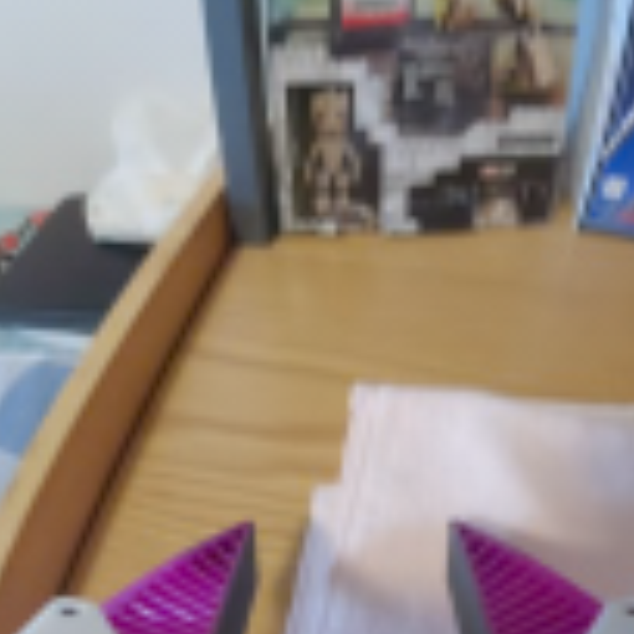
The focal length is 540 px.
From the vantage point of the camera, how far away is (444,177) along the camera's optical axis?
13.55 inches

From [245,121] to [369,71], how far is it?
80 millimetres

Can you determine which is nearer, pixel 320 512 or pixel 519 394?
pixel 320 512

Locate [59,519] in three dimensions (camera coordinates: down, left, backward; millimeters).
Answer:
(90, 117, -213)

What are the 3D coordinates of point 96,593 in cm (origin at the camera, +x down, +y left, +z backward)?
(12.5, 10.1, -20.8)

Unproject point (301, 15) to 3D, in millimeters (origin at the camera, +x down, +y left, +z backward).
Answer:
(-172, 11, -278)

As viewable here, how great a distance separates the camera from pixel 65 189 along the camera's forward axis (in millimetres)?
693

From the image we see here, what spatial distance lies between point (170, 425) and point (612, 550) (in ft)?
0.728

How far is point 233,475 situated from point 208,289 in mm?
138

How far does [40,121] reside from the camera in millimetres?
621

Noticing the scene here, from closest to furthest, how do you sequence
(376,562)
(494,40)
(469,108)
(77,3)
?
1. (376,562)
2. (494,40)
3. (469,108)
4. (77,3)

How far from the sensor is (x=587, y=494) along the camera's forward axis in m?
0.213

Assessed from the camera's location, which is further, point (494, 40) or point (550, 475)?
point (494, 40)

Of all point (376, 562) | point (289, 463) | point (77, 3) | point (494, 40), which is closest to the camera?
point (376, 562)

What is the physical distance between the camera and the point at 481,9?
27.3cm

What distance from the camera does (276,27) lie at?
283 mm

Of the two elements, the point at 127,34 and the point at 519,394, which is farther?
the point at 127,34

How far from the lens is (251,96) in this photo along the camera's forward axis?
30.4 centimetres

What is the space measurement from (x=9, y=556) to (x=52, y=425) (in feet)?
0.220

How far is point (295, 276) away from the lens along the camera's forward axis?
35.1 cm

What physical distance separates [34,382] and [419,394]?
24.9 cm

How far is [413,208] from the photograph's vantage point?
0.359m

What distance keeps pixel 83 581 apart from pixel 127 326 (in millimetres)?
131
